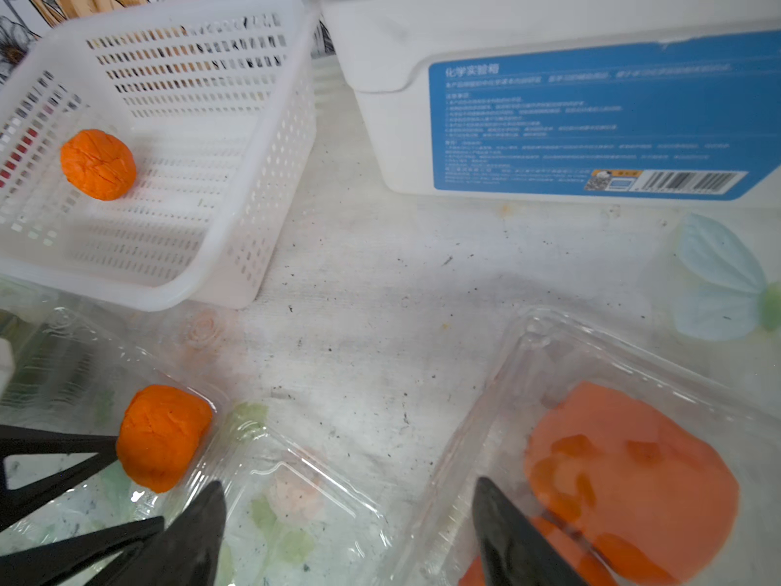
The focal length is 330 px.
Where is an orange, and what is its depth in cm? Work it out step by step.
Position in the image: (99, 167)
Endpoints: (79, 189), (117, 138)
Apparent span = √((117 - 79)² + (189 - 138)²) = 64 px
Physical span ≈ 6.7 cm
Distance = focal length · physical span / apparent span = 330 · 6.7 / 64 = 34.5 cm
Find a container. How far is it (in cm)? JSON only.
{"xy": [558, 100], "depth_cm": 18.0}
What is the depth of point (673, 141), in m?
0.186
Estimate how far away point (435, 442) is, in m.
0.218
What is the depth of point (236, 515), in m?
0.236
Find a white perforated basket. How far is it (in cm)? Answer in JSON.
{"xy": [190, 78], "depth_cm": 36.1}
